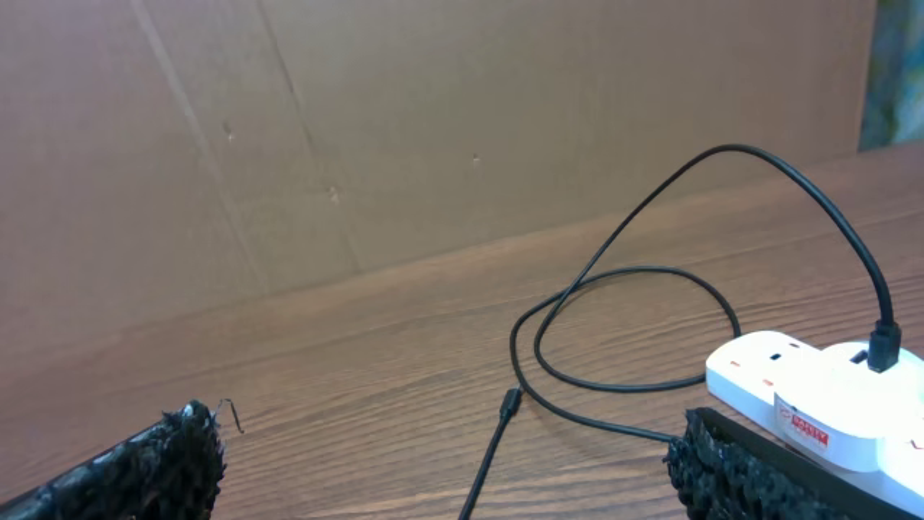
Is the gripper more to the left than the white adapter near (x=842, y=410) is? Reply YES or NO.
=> YES
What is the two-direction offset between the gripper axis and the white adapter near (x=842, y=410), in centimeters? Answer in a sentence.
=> In gripper coordinates, pointing the fingers straight at the white adapter near (x=842, y=410) calls for a shift of 18.4 centimetres to the right and 8.8 centimetres down.
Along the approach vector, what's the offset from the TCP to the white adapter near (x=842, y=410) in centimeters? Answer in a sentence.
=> Measured along the approach axis, the fingertips are short of the white adapter near (x=842, y=410) by 10.1 centimetres.
